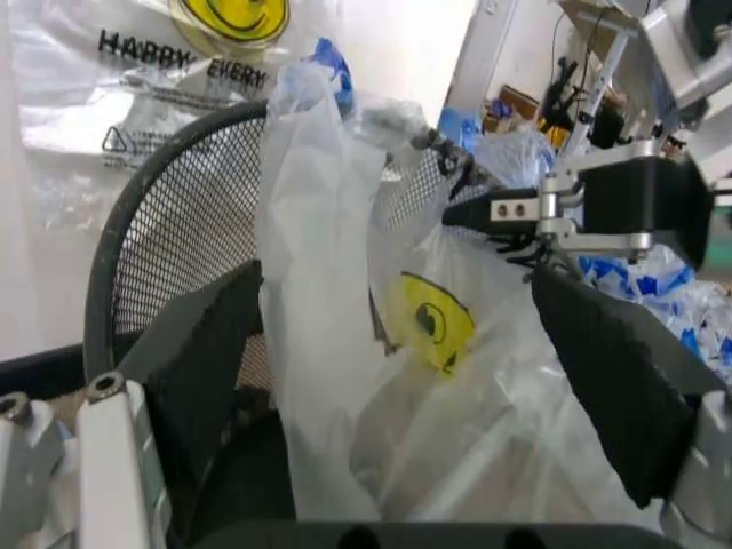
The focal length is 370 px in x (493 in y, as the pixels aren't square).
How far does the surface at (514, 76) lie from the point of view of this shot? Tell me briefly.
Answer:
Roughly 393.7 cm from the viewpoint.
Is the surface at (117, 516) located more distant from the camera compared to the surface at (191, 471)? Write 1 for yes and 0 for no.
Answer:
0
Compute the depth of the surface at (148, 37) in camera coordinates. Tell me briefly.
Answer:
Roughly 32.2 cm.
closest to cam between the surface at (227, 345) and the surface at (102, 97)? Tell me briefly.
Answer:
Closer: the surface at (227, 345)
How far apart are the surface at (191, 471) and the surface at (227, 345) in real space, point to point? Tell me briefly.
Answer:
About 2.8 cm, straight-line.
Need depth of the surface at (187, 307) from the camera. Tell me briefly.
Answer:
Close to 9.7 cm.
